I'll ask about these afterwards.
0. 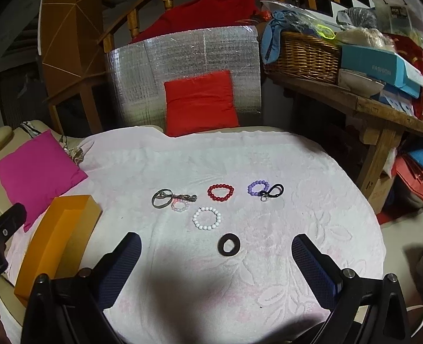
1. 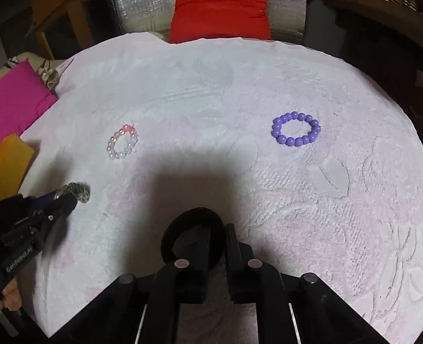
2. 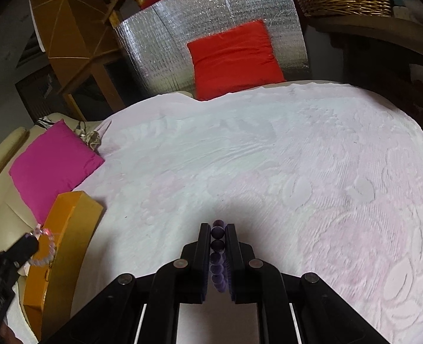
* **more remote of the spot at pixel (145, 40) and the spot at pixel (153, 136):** The spot at pixel (145, 40)
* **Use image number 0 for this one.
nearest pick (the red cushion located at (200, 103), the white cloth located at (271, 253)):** The white cloth
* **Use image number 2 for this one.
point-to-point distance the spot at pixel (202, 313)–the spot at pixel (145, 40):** 119.0 centimetres
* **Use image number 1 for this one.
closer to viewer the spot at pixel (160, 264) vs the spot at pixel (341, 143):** The spot at pixel (160, 264)
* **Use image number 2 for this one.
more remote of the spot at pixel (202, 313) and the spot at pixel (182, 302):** The spot at pixel (202, 313)
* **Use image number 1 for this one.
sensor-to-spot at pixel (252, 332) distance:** 8.4 centimetres
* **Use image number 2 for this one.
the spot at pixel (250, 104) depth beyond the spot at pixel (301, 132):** 16.8 centimetres
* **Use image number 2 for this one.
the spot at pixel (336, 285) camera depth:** 12.1 centimetres
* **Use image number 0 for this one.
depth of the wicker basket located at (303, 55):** 57.9 centimetres
